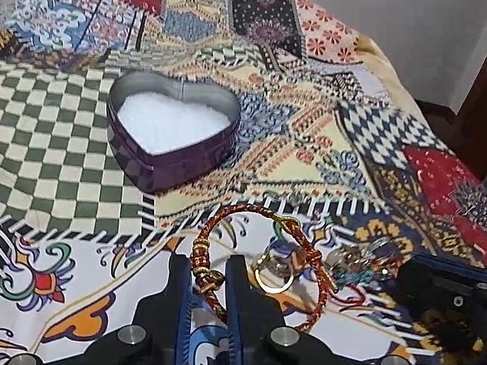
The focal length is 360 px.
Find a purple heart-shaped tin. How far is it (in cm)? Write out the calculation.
Position in the image: (173, 136)
Edge pixels: (108, 124), (232, 147)
Size in the image = √((232 - 108)² + (147 - 124)²) = 126 px
Physical size ≈ 8.9 cm
Distance from the camera = focal length · physical size / size in the image = 360 · 8.9 / 126 = 25.4 cm
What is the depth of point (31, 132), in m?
0.245
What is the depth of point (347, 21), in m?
1.492
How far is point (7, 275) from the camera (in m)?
0.158
